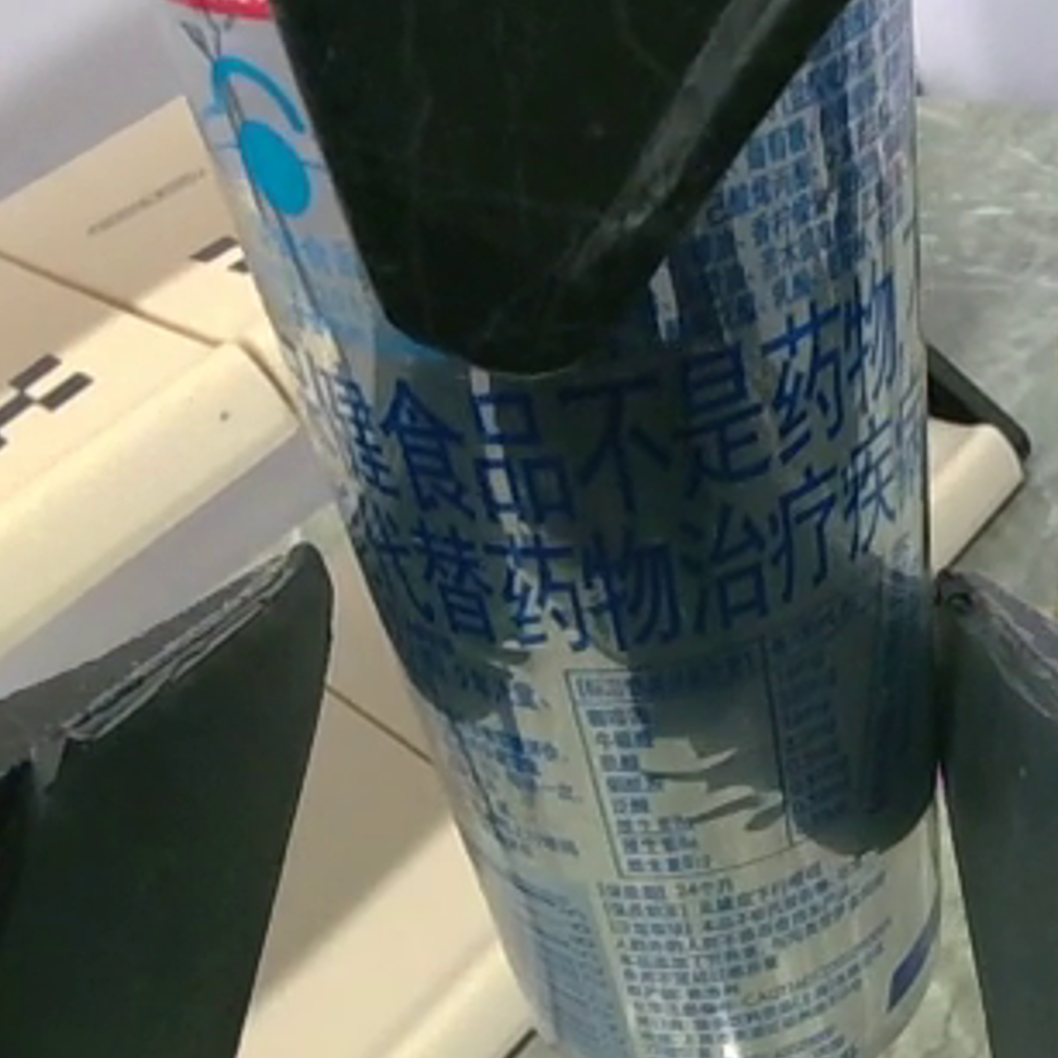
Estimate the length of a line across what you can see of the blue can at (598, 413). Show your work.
True size ≈ 4.6 cm
Edge pixels: (346, 503), (914, 301)
Size in pixels = √((914 − 346)² + (503 − 301)²) = 603 px
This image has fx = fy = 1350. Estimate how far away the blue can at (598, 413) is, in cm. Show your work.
Depth = focal length × true size / size in pixels = 1350 × 4.6 / 603 = 10.3 cm
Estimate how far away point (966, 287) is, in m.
0.668
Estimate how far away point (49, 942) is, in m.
0.086
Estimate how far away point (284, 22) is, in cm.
6.5
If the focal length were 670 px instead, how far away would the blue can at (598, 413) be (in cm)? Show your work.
Depth = focal length × true size / size in pixels = 670 × 4.6 / 603 = 5.1 cm
